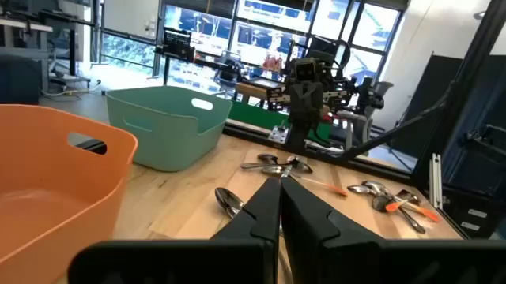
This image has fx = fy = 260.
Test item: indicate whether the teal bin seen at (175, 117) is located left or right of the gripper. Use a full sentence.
With respect to the fingers, the teal bin seen at (175, 117) is located on the left.
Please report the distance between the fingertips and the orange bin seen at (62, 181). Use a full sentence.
The orange bin seen at (62, 181) is located 35.5 cm from the end effector's fingertips.
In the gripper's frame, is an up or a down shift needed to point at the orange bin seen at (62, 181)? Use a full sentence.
In the tool frame, the vertical direction toward the orange bin seen at (62, 181) is down.
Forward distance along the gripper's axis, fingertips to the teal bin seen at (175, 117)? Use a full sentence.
In the pointing direction, the distance still to close between the jaws and the teal bin seen at (175, 117) is 32.3 cm.
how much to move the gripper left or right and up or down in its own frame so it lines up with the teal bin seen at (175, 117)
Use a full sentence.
The sideways and vertical offset from the gripper's axis to the teal bin seen at (175, 117) is 14.7 cm to the left and 4.8 cm down.
